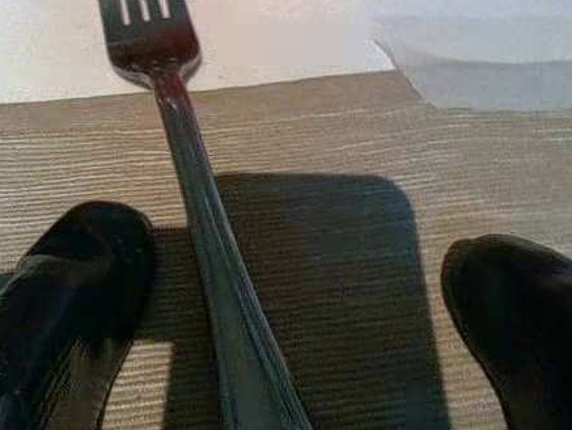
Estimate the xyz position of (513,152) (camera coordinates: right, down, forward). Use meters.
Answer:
(0.054, -0.015, 0.127)

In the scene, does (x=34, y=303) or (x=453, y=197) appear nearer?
(x=34, y=303)

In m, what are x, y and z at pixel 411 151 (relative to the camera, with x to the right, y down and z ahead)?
(0.030, -0.015, 0.126)

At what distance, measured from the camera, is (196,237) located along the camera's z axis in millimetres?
107

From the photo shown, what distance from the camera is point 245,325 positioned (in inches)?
3.66

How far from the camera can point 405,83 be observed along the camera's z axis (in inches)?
5.61

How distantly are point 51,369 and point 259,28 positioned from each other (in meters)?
0.121

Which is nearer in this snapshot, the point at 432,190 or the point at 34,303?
the point at 34,303

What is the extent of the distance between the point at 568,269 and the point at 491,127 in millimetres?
60

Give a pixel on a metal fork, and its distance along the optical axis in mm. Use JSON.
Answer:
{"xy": [183, 148], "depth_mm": 123}

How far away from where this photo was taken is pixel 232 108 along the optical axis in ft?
0.439

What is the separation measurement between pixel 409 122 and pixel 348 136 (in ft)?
0.054

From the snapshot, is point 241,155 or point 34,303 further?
point 241,155

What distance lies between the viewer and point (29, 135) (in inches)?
4.94

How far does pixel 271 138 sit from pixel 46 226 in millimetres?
55

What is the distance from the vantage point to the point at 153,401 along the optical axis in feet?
0.287

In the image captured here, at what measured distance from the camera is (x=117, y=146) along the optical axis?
12.4 cm

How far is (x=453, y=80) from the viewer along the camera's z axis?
0.144 meters
